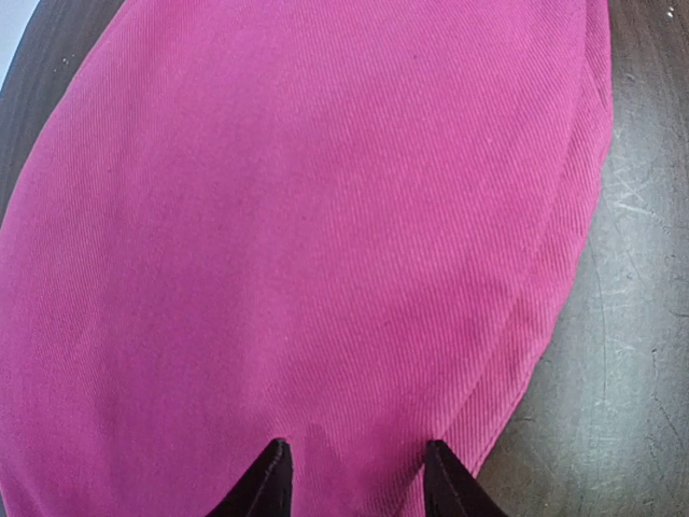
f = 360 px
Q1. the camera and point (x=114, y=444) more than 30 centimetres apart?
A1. No

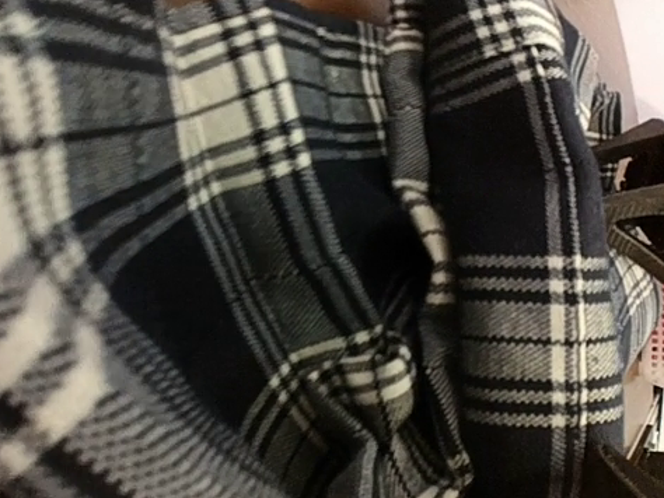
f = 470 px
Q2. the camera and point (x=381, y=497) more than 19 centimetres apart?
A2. No

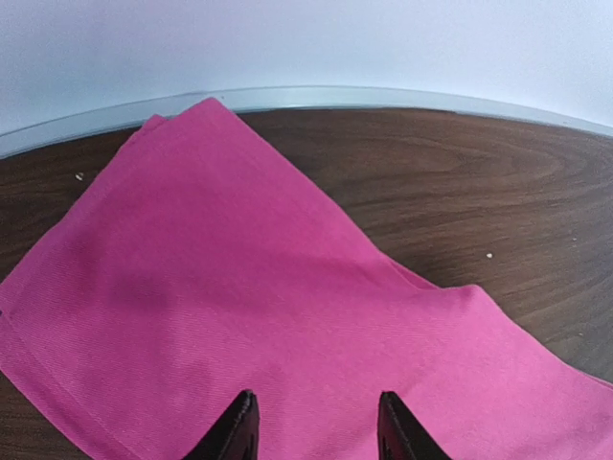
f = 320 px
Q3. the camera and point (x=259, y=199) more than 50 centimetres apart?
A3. No

